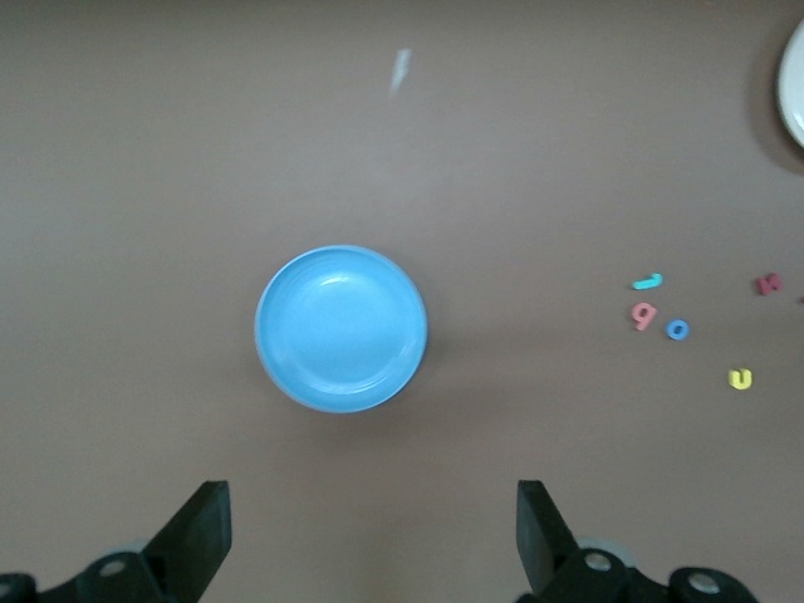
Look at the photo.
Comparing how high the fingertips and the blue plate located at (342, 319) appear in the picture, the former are lower.
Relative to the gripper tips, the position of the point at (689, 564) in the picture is lower.
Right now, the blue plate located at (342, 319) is 42 cm from the gripper tips.
